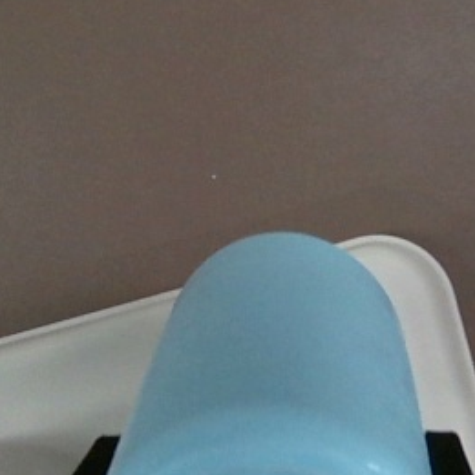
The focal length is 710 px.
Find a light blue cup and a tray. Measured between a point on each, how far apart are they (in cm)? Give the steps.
Light blue cup: pixel (267, 444), depth ≈ 12.0 cm
Tray: pixel (10, 380), depth ≈ 31.4 cm
Gap in the image plane ≈ 13.6 cm
Depth gap = 31.4 - 12.0 = 19.4 cm
Distance = sqrt(gap in the image plane^2 + depth gap^2) = sqrt(13.6^2 + 19.4^2) = 23.7 cm
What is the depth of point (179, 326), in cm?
17.6
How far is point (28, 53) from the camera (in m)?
0.313
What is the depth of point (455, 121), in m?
0.318
